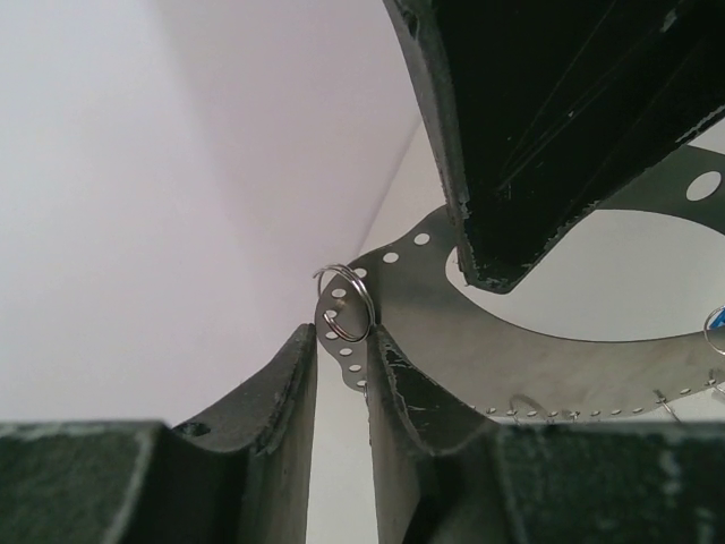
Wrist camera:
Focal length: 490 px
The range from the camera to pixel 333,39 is 30.4 inches.
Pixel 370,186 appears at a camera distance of 33.0 inches.
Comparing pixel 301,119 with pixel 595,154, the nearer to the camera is pixel 595,154.
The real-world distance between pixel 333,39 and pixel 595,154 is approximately 30.0 inches.
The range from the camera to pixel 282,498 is 2.7 inches.
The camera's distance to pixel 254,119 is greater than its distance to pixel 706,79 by 24.9 inches.
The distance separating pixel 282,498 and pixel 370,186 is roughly 31.1 inches.
